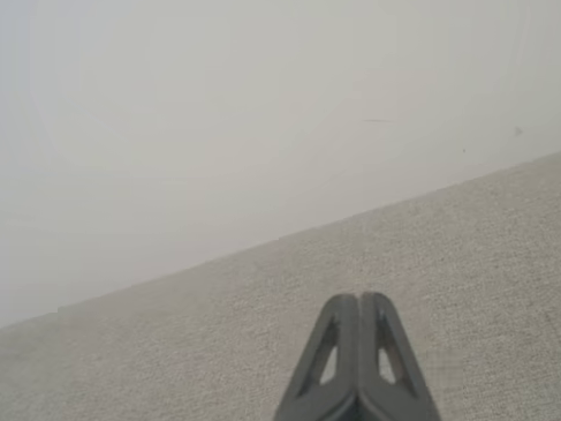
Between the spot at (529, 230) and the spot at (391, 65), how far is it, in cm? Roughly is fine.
approximately 30 cm
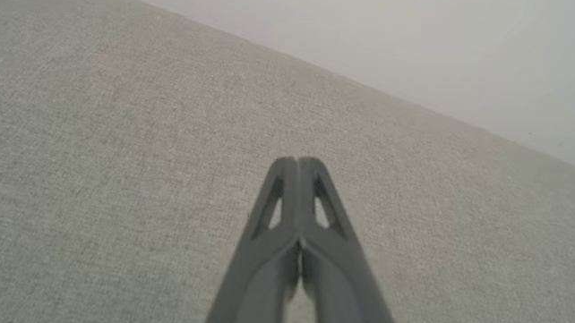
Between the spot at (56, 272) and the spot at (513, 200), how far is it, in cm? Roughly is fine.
approximately 35 cm
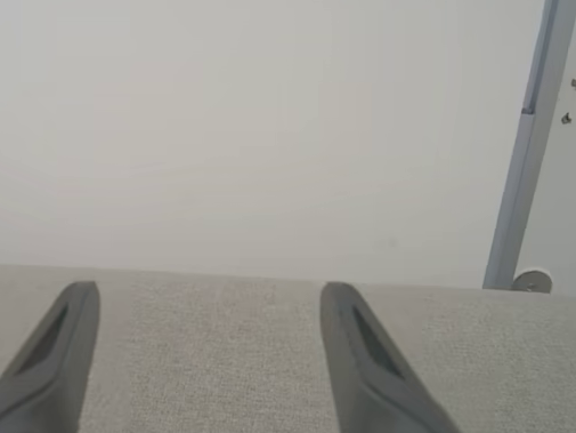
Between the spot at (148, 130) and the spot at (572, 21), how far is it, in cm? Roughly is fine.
approximately 40 cm
